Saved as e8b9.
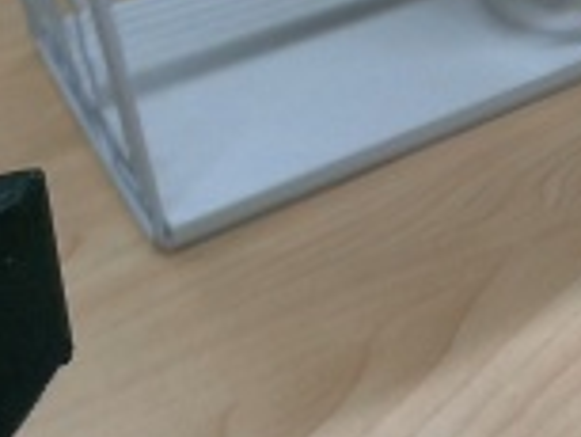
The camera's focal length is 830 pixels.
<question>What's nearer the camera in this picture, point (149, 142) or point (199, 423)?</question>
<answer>point (199, 423)</answer>
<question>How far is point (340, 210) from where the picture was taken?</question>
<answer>0.320 metres</answer>
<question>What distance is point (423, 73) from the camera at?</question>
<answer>0.353 metres</answer>
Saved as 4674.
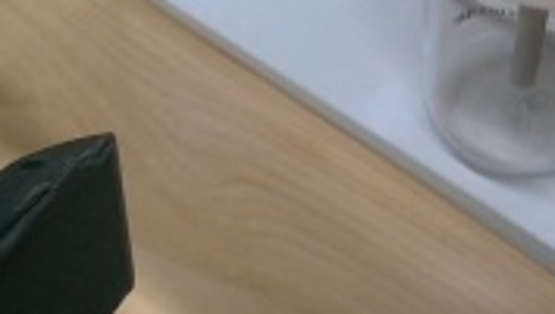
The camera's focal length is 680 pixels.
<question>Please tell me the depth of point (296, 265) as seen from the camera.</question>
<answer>0.235 metres</answer>
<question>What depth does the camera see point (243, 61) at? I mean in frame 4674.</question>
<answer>0.290 metres</answer>
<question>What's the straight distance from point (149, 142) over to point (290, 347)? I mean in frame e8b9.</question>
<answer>0.106 metres</answer>
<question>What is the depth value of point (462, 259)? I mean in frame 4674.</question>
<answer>0.226 metres</answer>
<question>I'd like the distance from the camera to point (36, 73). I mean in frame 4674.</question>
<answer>0.313 metres</answer>
